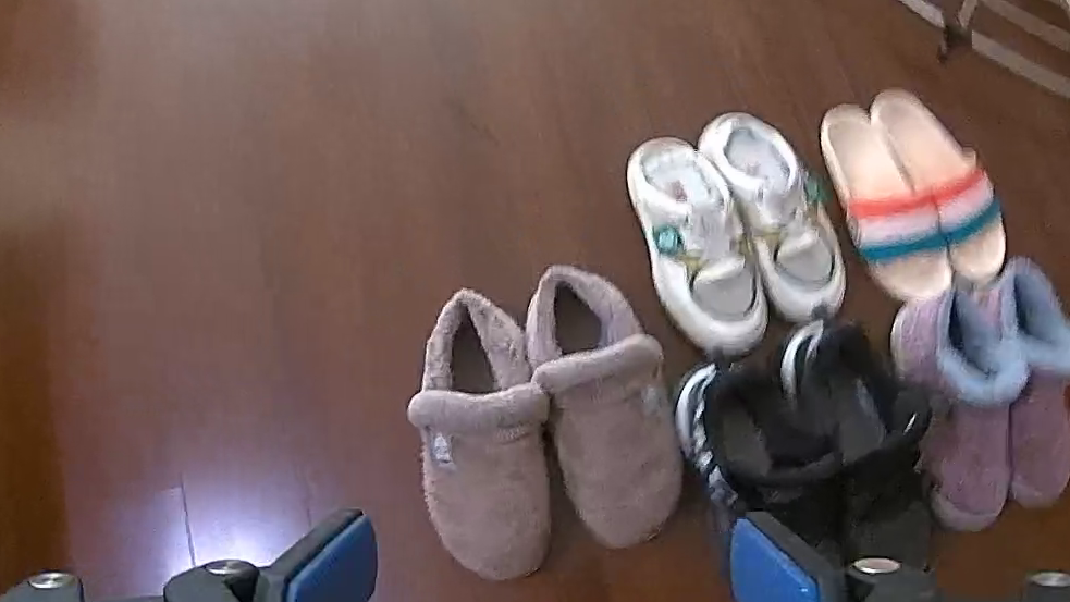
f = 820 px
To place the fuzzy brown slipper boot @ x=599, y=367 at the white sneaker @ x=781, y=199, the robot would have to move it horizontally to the right in the image.
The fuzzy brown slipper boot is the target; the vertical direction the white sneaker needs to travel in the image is down.
